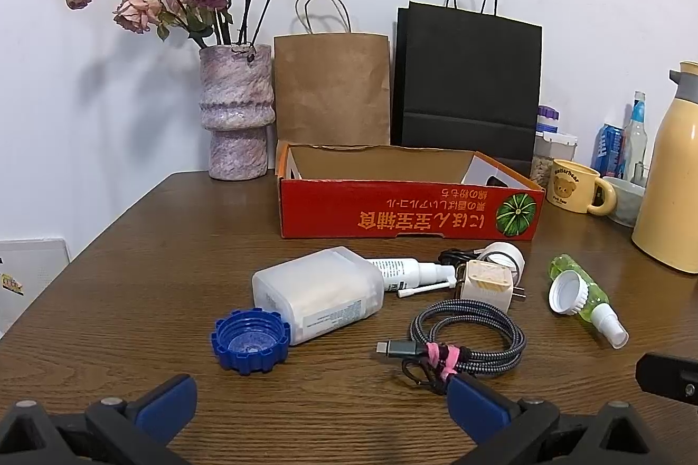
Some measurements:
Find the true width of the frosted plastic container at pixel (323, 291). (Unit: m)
around 0.089 meters
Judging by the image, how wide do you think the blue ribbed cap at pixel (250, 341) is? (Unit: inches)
around 2.1 inches
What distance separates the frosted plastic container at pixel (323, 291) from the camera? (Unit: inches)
around 11.2 inches
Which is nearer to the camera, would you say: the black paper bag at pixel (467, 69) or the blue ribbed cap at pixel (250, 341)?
the blue ribbed cap
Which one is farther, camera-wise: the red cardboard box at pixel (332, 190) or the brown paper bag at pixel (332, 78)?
the brown paper bag
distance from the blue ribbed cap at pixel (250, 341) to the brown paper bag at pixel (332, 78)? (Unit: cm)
around 53.7 centimeters
